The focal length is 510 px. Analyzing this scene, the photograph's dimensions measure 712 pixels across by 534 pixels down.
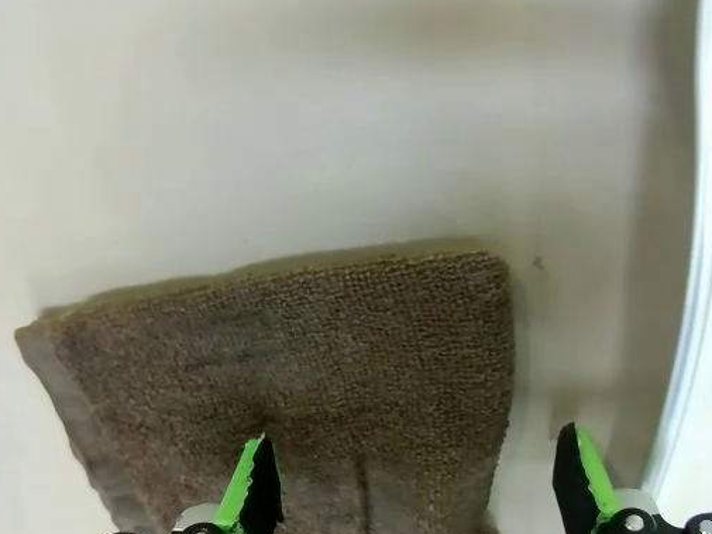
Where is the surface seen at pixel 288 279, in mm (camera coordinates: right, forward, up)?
(-18, 135, -3)

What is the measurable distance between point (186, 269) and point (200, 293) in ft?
0.036

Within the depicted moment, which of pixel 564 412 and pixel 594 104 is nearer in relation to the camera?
pixel 594 104

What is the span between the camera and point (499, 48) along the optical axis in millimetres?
115

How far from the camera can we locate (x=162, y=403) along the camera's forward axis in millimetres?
154

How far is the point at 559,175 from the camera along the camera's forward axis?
0.401ft

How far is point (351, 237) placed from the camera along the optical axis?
0.445ft

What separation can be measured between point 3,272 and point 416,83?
0.515ft

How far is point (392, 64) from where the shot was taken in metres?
0.120

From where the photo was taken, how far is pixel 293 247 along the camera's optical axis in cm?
13.9

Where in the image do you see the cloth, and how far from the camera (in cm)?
[322, 382], 14.3 cm

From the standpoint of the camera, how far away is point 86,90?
0.133 meters

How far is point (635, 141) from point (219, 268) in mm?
119

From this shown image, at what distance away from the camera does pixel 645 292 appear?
12.7 cm

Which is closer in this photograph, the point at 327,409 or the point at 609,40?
the point at 609,40

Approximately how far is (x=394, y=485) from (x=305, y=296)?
6.8 centimetres

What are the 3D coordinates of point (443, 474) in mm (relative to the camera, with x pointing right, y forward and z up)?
(27, 146, -62)
